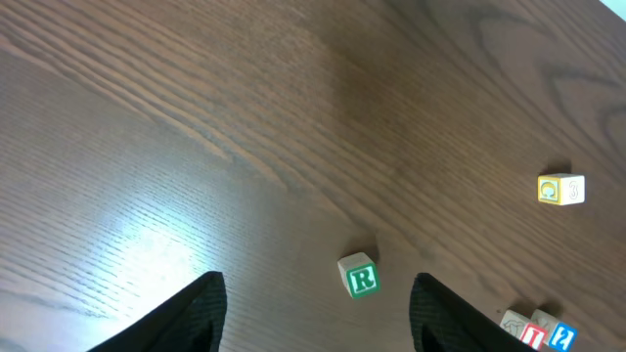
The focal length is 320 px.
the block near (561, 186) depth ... 34cm.
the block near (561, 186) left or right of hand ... Right.
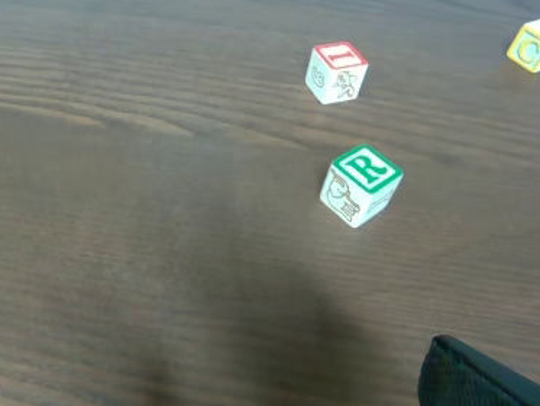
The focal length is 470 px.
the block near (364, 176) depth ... 26cm.
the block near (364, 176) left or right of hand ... Right.
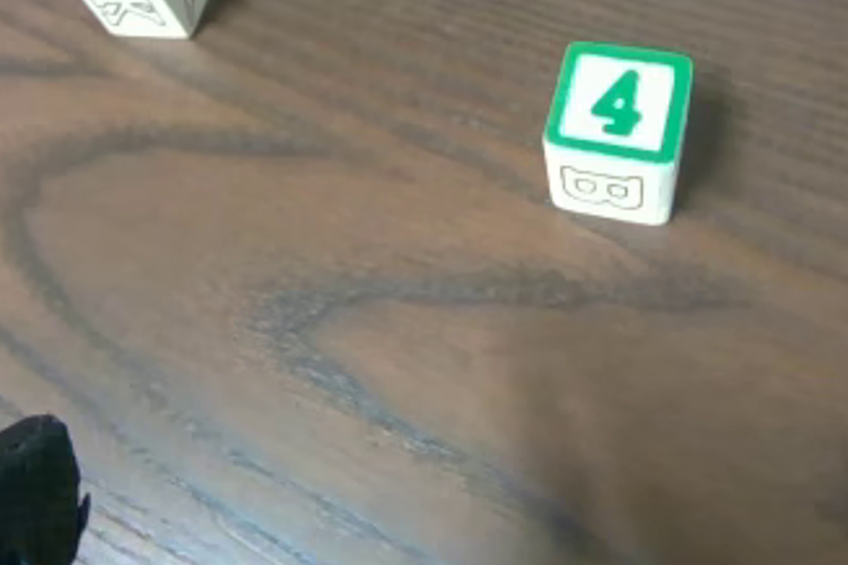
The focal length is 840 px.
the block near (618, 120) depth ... 19cm.
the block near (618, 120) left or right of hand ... Right.
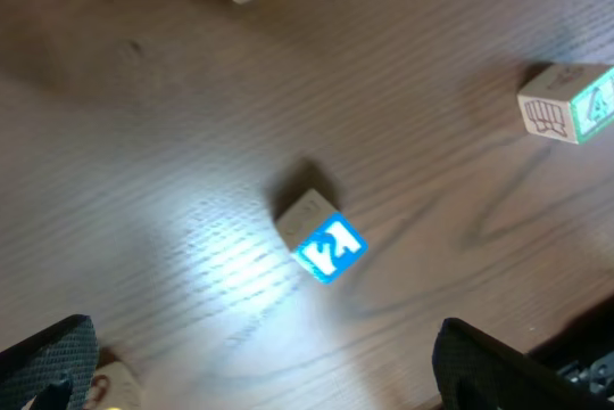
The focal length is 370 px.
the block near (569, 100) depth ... 18cm.
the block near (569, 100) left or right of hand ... Right.
